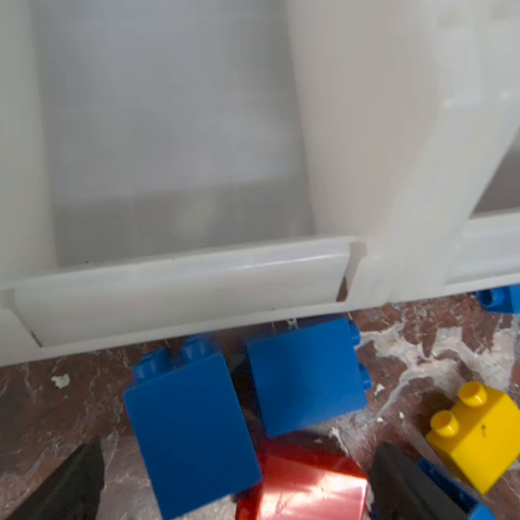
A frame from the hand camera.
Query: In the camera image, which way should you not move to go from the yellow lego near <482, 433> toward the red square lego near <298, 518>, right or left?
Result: right
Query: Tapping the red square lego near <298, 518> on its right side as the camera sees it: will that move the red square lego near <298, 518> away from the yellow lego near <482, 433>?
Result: yes
